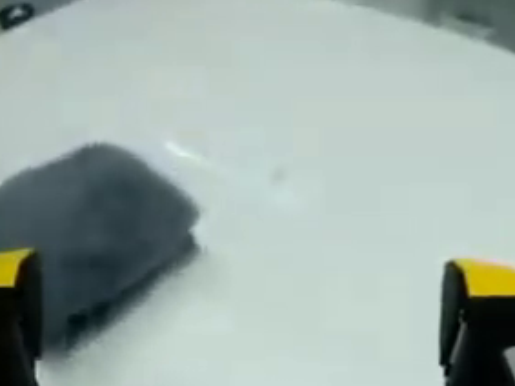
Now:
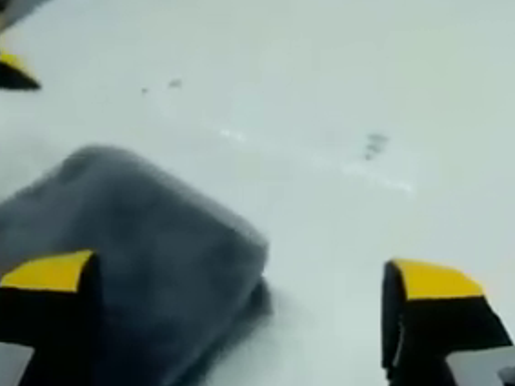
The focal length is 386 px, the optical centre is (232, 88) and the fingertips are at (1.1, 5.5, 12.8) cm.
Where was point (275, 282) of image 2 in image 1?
[201, 240]
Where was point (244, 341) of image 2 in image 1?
[183, 266]
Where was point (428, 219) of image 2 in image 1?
[303, 229]
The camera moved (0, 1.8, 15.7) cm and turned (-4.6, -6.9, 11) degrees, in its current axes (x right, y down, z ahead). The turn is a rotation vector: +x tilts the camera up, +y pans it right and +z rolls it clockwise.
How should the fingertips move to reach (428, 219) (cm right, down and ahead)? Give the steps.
Match in image 1: (303, 229)
Lens distortion: too large to triangulate
Depth by eye ≈ 20.3 cm
Right of the camera ≈ 11.9 cm
Down from the camera ≈ 8.0 cm
From the fingertips = (right, down, depth) - fingertips = (11.9, 8.0, 20.3) - (1.1, 5.5, 12.8) = (10.8, 2.5, 7.5) cm
Would closing now pinch that exact spot? no
